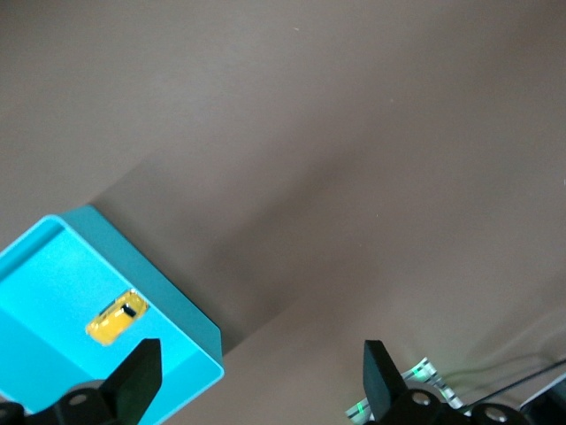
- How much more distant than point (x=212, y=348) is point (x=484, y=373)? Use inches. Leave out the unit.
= 7
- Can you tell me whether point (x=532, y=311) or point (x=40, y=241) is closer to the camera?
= point (x=40, y=241)
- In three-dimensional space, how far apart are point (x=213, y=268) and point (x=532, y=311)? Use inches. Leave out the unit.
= 25
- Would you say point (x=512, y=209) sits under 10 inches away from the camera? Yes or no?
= no
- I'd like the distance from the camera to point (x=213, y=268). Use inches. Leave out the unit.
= 22
